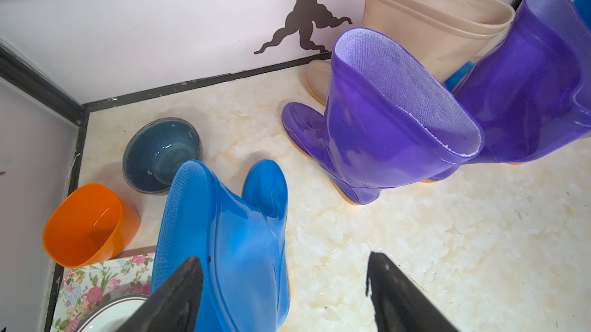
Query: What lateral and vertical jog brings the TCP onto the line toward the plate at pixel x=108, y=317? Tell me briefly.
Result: Just 267 millimeters left and 302 millimeters down.
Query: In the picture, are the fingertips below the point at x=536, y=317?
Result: No.
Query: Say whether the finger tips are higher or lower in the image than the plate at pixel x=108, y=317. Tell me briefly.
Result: In the image, the finger tips appear higher than the plate at pixel x=108, y=317.
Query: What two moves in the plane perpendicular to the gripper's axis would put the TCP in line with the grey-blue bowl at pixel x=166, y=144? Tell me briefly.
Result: You'd move 236 millimeters left and 130 millimeters down.
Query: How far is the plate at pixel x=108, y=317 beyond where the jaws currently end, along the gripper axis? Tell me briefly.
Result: 139 millimeters more.
